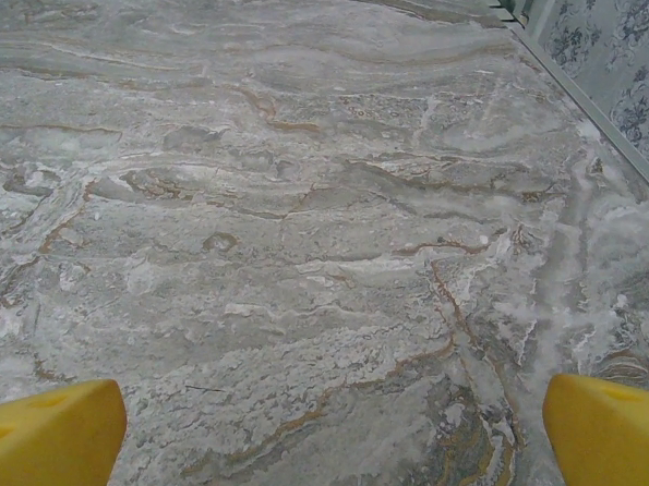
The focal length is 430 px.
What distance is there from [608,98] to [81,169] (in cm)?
39.7

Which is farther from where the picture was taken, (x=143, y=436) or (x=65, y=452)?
(x=143, y=436)

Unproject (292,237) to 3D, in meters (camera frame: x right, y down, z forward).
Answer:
(-0.015, -0.003, 0.198)

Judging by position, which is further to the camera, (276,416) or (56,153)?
(56,153)

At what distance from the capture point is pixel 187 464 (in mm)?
138

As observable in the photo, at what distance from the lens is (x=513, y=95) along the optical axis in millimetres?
280

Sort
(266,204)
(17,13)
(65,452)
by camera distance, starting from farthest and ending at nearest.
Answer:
(17,13)
(266,204)
(65,452)

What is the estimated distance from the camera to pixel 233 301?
17.6 cm

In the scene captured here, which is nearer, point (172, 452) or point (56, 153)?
point (172, 452)

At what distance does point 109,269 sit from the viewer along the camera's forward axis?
18.3 centimetres

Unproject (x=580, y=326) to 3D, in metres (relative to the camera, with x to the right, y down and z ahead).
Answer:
(0.107, 0.035, 0.176)

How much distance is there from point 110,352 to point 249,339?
0.169ft

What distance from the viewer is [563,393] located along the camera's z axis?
8.7 centimetres

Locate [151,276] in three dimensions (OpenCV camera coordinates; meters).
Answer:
(-0.074, 0.014, 0.182)

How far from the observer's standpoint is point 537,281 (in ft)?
0.62

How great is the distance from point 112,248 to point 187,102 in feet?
0.37

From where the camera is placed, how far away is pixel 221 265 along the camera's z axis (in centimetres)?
18.7

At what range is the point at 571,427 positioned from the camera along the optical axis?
84 millimetres

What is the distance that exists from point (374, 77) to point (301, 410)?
0.728 ft

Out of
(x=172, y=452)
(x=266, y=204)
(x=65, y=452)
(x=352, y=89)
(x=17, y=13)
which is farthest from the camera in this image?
(x=17, y=13)

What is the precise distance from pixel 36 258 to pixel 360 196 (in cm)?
15.0

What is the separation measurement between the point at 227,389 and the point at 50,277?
3.64 inches

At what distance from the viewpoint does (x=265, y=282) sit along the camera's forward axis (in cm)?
18.2
